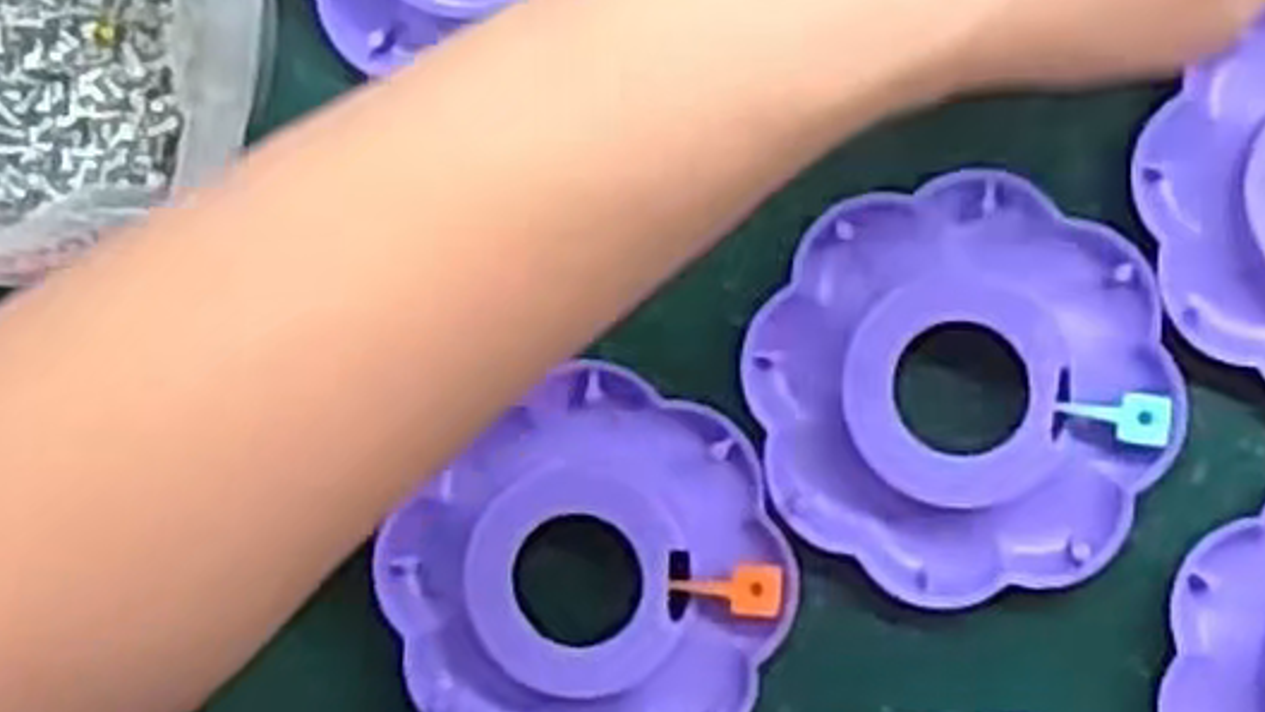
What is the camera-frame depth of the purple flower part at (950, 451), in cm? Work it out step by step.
Edge pixels: (740, 389), (1183, 389)
Real span parallel to the image plane ~ 9.1 cm
Span in pixels = 1183 - 740 = 443 px
Focal length ~ 1740 px
Depth = focal length * real span / span in pixels = 1740 * 9.1 / 443 = 35.7 cm
